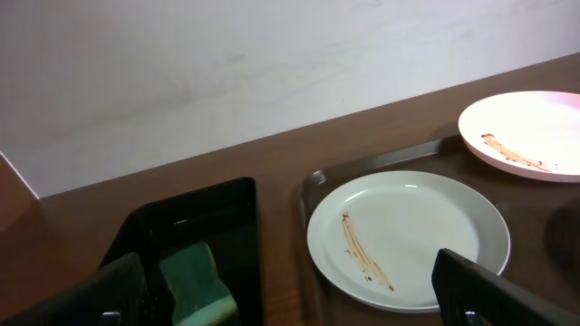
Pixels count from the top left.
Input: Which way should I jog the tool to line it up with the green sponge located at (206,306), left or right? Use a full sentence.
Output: Aligning the TCP with the green sponge located at (206,306) requires a shift to the left.
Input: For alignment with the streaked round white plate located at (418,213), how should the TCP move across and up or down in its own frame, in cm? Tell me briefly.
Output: Move 14.3 cm right and 12.2 cm down.
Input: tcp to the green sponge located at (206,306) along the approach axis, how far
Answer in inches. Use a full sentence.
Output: Along the tool axis, the green sponge located at (206,306) sits beyond the tool tip by 4.2 in.
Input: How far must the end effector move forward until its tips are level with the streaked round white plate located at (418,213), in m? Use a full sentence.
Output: Depth-wise, along the approach, the streaked round white plate located at (418,213) lies in front of the fingers by 0.200 m.
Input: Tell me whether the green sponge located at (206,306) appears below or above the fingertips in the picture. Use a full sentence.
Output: The green sponge located at (206,306) appears below the fingertips in the picture.
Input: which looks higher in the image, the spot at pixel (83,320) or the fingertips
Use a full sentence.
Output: The fingertips are higher in the image.
